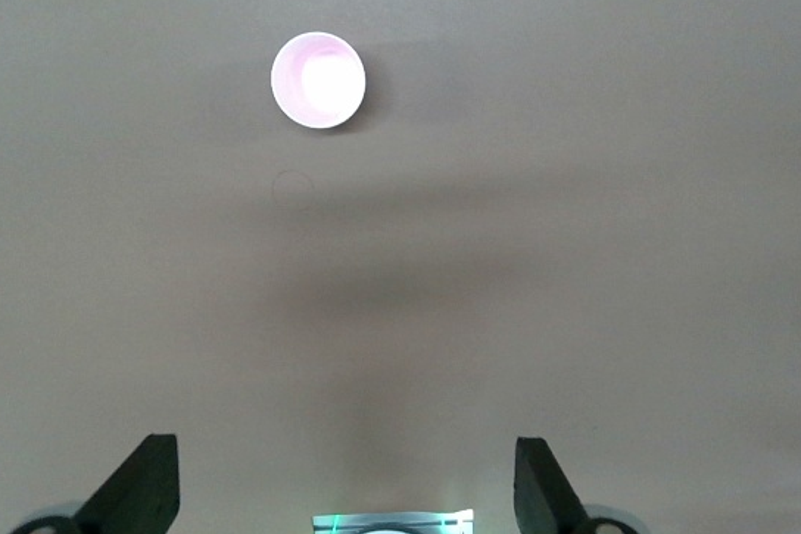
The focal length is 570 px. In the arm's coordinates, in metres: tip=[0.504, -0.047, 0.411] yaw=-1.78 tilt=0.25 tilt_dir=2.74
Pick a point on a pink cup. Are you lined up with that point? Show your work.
Pink cup: at (317, 74)
Spot straight below the gripper: (394, 159)
Offset right in the picture ≈ -0.070 m
Offset up in the picture ≈ 0.083 m
Picture right, in the arm's axes = (cos(yaw), sin(yaw)) = (cos(-1.78), sin(-1.78)) = (-0.208, -0.978)
Picture up, in the arm's axes = (-sin(yaw), cos(yaw)) = (0.978, -0.208)
Move = offset right × picture right + offset up × picture up = -0.070 × (-0.208, -0.978) + 0.083 × (0.978, -0.208) = (0.096, 0.051) m
New position = tip + move = (0.504, -0.047) + (0.096, 0.051) = (0.600, 0.004) m
Distance to move = √(0.096² + 0.051²) = 0.109 m
Lined up (within 0.02 m)? 0.109 ≥ 0.02, so no
